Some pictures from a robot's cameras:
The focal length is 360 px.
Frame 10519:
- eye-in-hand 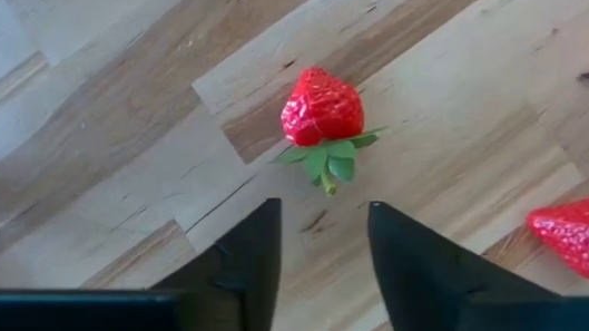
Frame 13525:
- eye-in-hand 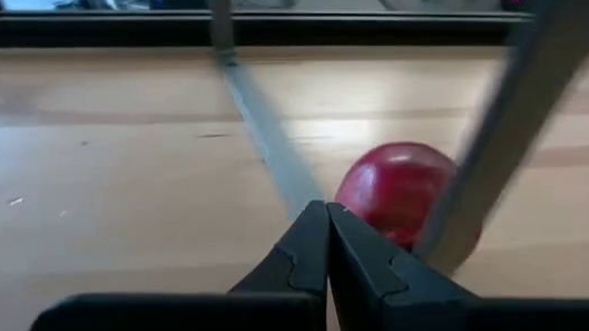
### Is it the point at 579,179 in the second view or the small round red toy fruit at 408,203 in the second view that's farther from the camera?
the point at 579,179 in the second view

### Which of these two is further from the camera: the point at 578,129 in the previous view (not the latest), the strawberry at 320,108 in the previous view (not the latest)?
the point at 578,129 in the previous view (not the latest)

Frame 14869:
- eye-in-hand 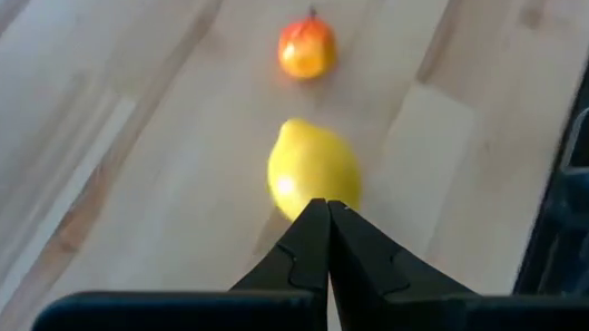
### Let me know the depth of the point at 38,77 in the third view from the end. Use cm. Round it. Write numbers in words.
sixteen centimetres

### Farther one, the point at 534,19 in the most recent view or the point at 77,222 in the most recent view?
the point at 534,19 in the most recent view

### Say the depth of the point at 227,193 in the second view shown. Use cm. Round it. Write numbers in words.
sixteen centimetres

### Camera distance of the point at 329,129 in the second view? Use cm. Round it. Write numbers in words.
twenty centimetres

